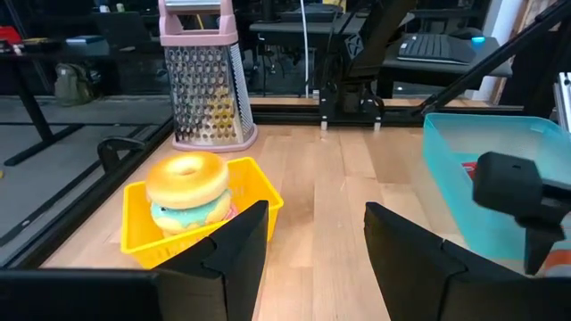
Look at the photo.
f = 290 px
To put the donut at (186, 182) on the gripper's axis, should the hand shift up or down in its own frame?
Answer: Down
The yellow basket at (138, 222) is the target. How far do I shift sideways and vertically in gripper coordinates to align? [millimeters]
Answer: Left 168 mm; down 106 mm
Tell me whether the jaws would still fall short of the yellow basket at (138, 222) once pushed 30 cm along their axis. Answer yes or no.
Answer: No
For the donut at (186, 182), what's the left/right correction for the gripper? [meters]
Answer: Left 0.107 m
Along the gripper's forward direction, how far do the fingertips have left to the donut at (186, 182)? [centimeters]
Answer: 15.4 cm
